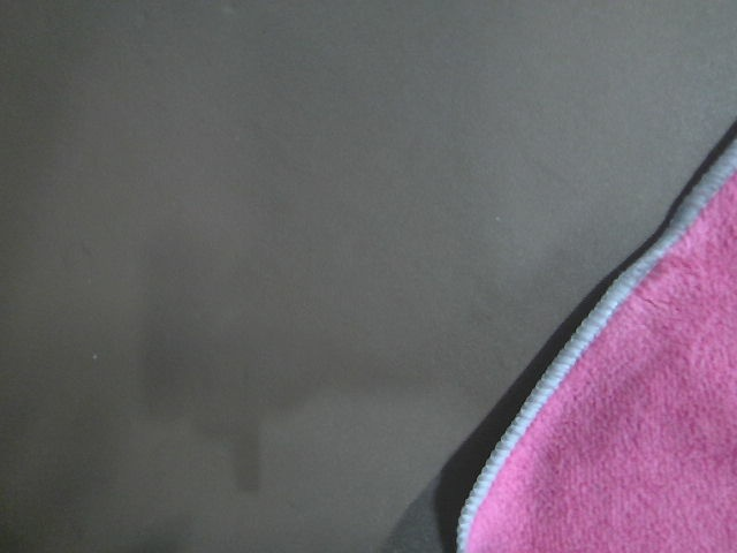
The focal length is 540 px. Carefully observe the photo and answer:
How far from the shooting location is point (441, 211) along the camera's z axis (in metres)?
0.18

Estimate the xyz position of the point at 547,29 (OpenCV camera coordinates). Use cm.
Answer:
(5.8, -8.1, 17.4)

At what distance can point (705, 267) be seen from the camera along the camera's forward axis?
0.535ft

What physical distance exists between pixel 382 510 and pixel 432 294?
7.3 cm

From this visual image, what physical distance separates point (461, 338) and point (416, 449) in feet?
0.13

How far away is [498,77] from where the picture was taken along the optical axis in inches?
6.89

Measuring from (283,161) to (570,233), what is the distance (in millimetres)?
97

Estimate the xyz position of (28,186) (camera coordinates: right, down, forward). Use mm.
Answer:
(-119, -33, 187)

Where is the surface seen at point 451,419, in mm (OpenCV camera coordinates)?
(27, 46, 176)

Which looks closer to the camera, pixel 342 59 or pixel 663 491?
pixel 663 491

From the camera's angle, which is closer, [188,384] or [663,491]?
[663,491]

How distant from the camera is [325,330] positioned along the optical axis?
0.587ft

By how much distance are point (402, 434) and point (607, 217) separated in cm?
9.7

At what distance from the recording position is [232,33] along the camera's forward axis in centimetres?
18.2

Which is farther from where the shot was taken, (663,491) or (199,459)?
(199,459)

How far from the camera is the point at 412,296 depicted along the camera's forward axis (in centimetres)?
17.7

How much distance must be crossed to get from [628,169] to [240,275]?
0.13 m

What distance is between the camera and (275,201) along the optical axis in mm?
180

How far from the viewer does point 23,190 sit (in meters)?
0.19

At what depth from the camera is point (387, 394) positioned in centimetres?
17.7

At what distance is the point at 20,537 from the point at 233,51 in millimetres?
184
